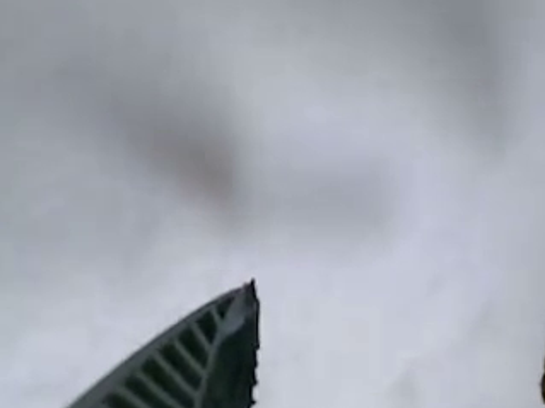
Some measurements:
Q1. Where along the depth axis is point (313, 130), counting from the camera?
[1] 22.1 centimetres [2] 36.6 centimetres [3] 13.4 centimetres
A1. 3

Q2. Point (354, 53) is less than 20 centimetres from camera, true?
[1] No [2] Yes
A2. 2

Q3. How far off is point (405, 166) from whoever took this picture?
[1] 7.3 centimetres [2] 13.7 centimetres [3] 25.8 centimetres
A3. 2

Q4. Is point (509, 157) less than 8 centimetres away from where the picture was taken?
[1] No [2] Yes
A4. 1

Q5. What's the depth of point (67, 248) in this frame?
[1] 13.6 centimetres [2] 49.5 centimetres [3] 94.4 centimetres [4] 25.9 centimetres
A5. 1

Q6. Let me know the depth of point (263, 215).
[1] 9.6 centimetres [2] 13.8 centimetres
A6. 2

